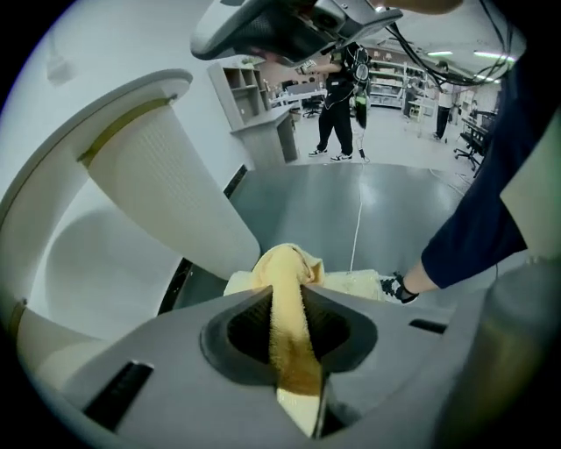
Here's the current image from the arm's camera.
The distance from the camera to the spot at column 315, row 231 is 699 mm.
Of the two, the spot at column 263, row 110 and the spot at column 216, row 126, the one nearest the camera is the spot at column 216, row 126.
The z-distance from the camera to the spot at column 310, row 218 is 760 mm.
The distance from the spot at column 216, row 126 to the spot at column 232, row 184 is 522 mm.
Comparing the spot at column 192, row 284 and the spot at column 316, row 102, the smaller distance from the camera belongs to the spot at column 192, row 284.
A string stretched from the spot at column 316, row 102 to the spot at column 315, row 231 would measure 4579 mm.
